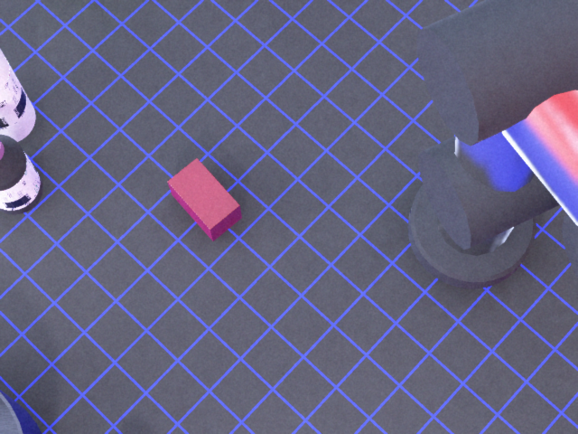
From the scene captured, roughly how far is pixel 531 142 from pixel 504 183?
0.094 m

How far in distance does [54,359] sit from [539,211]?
1.660 feet

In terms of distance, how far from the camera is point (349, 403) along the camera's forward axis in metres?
1.100

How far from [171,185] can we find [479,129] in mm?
408

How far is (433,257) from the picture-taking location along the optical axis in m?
1.111

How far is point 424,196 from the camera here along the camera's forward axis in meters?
1.131

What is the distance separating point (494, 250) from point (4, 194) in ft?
1.637

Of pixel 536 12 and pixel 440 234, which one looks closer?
pixel 536 12

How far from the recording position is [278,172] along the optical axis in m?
1.178

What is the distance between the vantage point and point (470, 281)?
1106mm

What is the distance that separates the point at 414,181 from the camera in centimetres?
117.3

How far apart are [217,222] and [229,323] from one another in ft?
0.343

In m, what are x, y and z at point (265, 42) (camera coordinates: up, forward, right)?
(0.196, 1.226, -0.026)

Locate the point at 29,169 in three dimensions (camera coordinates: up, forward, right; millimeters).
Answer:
(48, 1113, -264)

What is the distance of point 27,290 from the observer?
3.737 ft

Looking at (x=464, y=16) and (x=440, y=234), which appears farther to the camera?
(x=440, y=234)

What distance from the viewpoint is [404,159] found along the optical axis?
118.1cm

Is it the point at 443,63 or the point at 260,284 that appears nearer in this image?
the point at 443,63

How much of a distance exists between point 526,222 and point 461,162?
0.678ft

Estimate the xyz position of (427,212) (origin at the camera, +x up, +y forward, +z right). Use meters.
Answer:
(0.004, 1.125, 0.143)

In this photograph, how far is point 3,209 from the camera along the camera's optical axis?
3.782 feet
